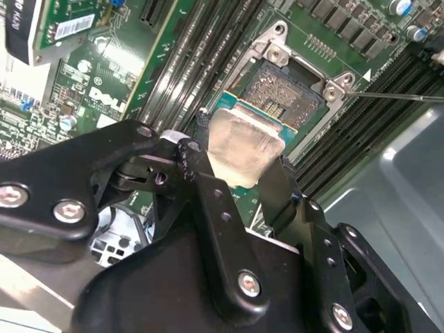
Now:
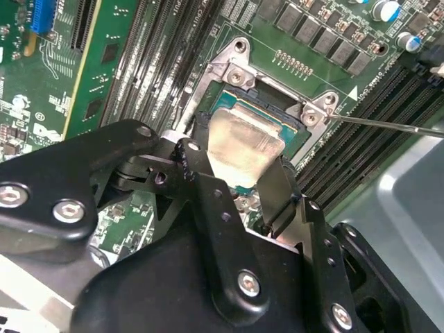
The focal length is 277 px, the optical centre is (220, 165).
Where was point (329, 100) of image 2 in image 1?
[346, 80]
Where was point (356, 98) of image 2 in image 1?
[369, 80]
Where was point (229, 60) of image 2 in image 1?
[270, 40]
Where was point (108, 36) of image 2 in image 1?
[180, 11]
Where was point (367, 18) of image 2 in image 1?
[384, 12]
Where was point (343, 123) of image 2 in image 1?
[358, 98]
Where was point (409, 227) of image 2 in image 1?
[407, 189]
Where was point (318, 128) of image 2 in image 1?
[336, 104]
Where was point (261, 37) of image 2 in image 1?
[297, 22]
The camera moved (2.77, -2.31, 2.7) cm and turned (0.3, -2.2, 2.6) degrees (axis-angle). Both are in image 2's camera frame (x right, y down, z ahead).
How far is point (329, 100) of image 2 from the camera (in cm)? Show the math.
Same point in image 1: (346, 80)
Lens distortion: small
Corrected for the turn = (346, 80) rotated by (-0.3, 2.2, -2.6) degrees = (355, 74)
Disparity in x = 355 - 329 = 26 px
Pixels from centre = 355 - 220 = 135 px
Depth = (focal length × move right - pixels from centre × move ahead) / disparity = (277 × 2.77 - 135 × 2.7) / 26 = (767.29 - 364.5) / 26 = 402.79 / 26 = 15.5 cm
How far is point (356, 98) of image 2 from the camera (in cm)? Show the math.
Same point in image 1: (369, 80)
Lens distortion: small
Corrected for the turn = (369, 80) rotated by (-0.3, 2.2, -2.6) degrees = (379, 73)
Disparity in y = 73 - 98 = -25 px
Pixels from centre = 73 - 165 = -92 px
Depth = (focal length × move down - pixels from centre × move ahead) / disparity = (277 × (-2.31) - (-92) × 2.7) / (-25) = (-639.87 - (-248.4)) / (-25) = -391.47 / (-25) = 15.7 cm
